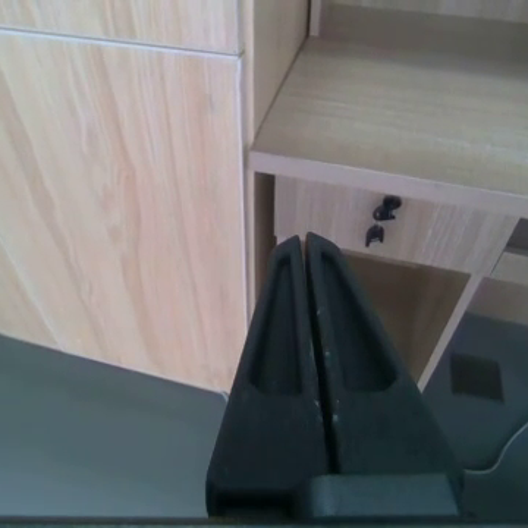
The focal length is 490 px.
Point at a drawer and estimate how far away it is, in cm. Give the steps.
Location: (449, 236)
Edge pixels: (276, 208), (503, 246)
Size in pixels = √((503 - 276)² + (246 - 208)²) = 230 px
Actual size ≈ 26.4 cm
Depth = focal length × actual size / size in pixels = 490 × 26.4 / 230 = 56.2 cm
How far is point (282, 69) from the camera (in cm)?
60.5
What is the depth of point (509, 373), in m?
1.078
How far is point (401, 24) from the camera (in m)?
0.729
